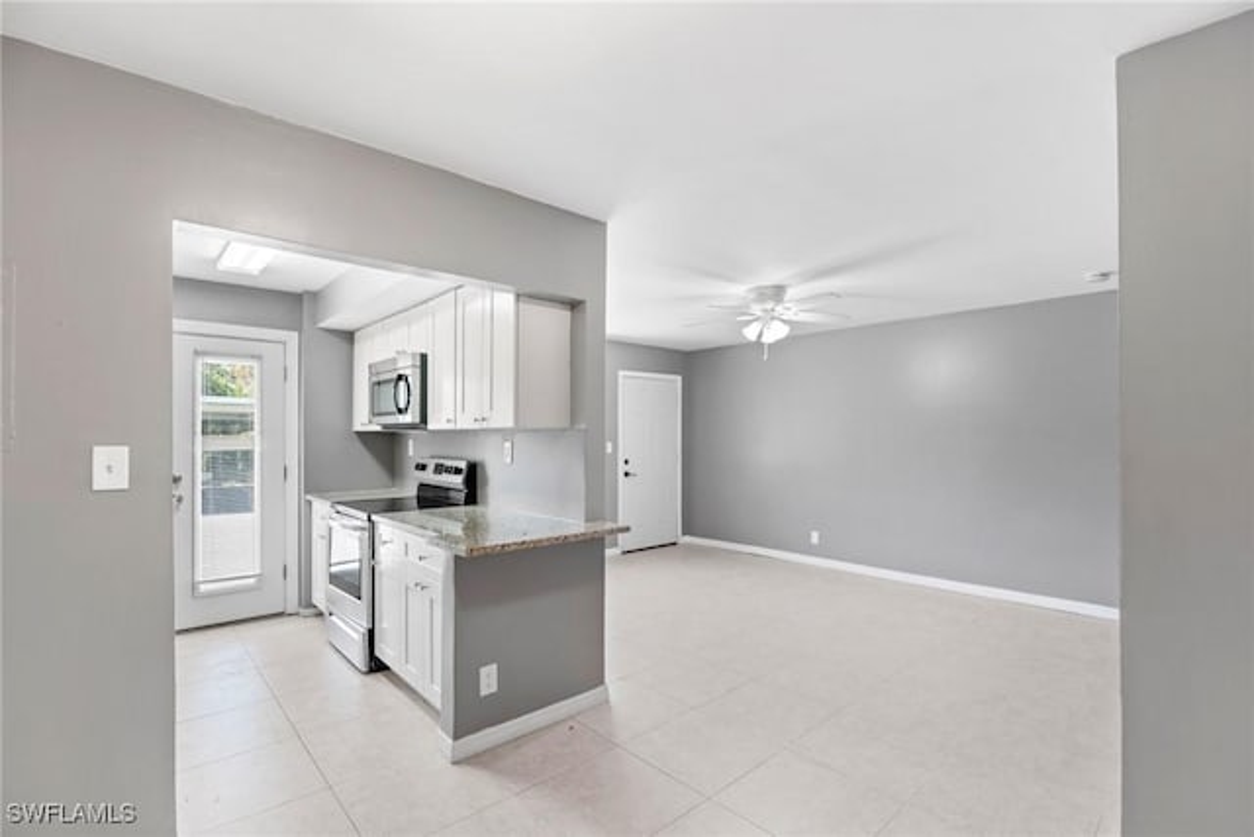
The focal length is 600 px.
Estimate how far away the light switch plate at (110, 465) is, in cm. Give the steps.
Edge pixels: (110, 445), (110, 492)
Physical size ≈ 13.5 cm
Apparent size = 492 − 445 = 47 px
Depth = focal length × physical size ÷ apparent size = 600 × 13.5 ÷ 47 = 172.3 cm
